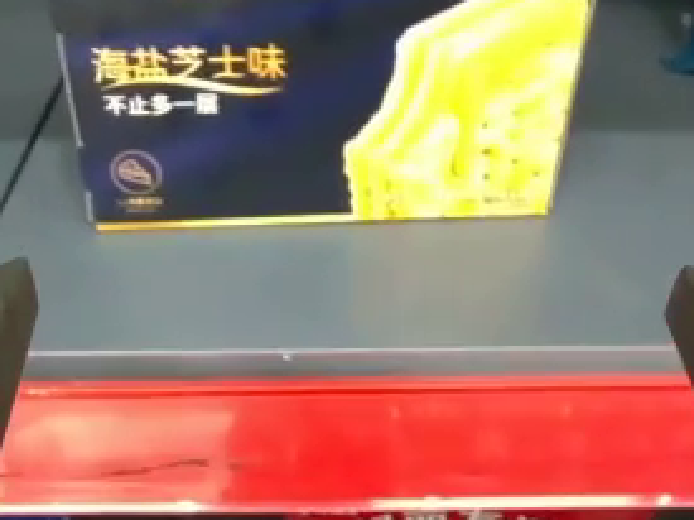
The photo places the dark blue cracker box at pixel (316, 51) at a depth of 11.6 inches.
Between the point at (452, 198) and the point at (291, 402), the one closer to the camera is the point at (291, 402).
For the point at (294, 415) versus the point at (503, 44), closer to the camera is the point at (294, 415).
